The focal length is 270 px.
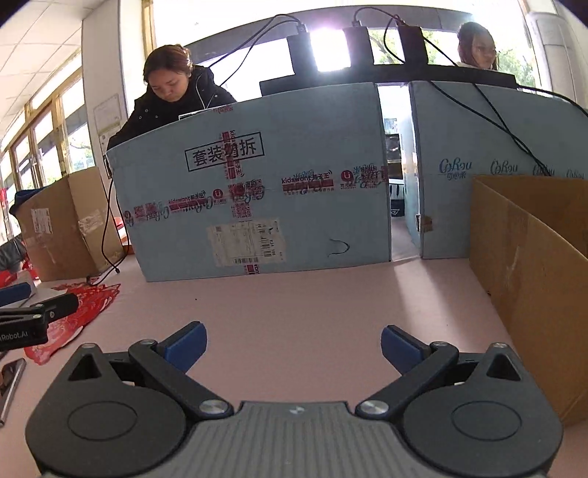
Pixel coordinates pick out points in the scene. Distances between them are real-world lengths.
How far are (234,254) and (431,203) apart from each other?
1.092 feet

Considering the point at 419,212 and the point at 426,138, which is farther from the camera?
the point at 419,212

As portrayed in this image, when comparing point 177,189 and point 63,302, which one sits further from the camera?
point 177,189

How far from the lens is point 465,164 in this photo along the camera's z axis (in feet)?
1.11

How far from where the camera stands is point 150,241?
0.47 m

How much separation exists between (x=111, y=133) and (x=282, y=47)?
2.35 m

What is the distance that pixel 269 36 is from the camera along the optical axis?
8.597 ft

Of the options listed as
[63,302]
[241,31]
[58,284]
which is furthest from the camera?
[241,31]

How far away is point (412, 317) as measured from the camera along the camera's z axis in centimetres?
30.6

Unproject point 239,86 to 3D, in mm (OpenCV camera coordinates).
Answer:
(-691, -2171, 2872)

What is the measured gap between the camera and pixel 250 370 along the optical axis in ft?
0.90

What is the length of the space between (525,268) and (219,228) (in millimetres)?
434

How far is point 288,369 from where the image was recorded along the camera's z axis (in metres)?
0.27

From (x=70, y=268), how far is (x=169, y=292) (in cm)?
45.9

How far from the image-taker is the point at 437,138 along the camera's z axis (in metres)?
0.33

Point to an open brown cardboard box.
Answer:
(533, 265)

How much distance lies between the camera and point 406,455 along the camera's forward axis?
0.04 meters

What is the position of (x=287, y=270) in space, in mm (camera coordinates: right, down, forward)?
(-14, 14, 463)
